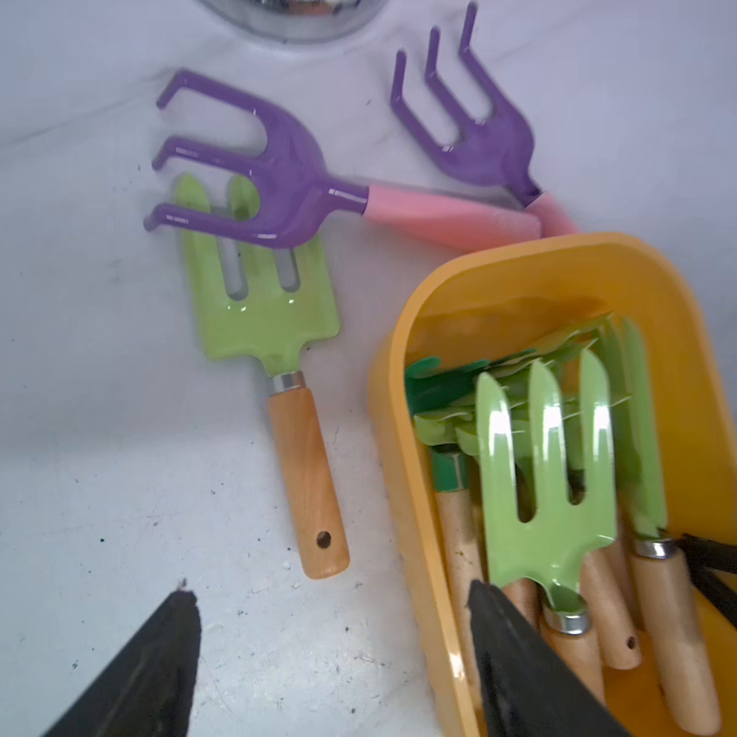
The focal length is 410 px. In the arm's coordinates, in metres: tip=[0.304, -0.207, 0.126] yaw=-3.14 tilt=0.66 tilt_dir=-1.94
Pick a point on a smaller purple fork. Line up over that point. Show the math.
Smaller purple fork: at (486, 159)
Spot straight below the gripper: (261, 513)
Offset right in the picture ≈ 0.127 m
Offset up in the picture ≈ 0.185 m
Picture right, in the arm's axes = (cos(yaw), sin(yaw)) = (cos(-3.14), sin(-3.14)) = (-1.000, -0.002)
Picture up, in the arm's axes = (-sin(yaw), cos(yaw)) = (0.002, -1.000)
Move = offset right × picture right + offset up × picture up = 0.127 × (-1.000, -0.002) + 0.185 × (0.002, -1.000) = (-0.127, -0.185) m
Goal = tip + move = (0.304, -0.207) + (-0.127, -0.185) = (0.177, -0.392) m
Distance to move = √((-0.127)² + (-0.185)²) = 0.224 m
Already lined up (within 0.02 m)? 0.224 ≥ 0.02, so no
